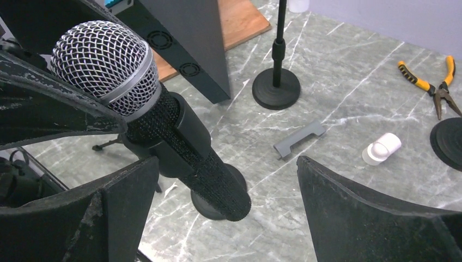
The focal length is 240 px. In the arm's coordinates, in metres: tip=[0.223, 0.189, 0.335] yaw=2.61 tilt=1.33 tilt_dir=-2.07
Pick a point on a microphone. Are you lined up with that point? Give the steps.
Microphone: pixel (103, 60)
Spot straight below the gripper: (245, 197)
Error right in the picture ≈ -0.052 m
Error up in the picture ≈ 0.033 m
Picture right, in the arm's axes = (cos(yaw), sin(yaw)) = (cos(2.61), sin(2.61)) = (-0.862, 0.507)
Picture up, in the arm's axes = (-sin(yaw), cos(yaw)) = (-0.507, -0.862)
Move = error right × picture right + error up × picture up = -0.052 × (-0.862, 0.507) + 0.033 × (-0.507, -0.862) = (0.028, -0.055) m
Goal = tip + move = (0.223, 0.189) + (0.028, -0.055) = (0.251, 0.134) m
Length of the move = √(0.028² + (-0.055)²) = 0.062 m
Lined up (within 0.02 m)? 0.062 ≥ 0.02, so no
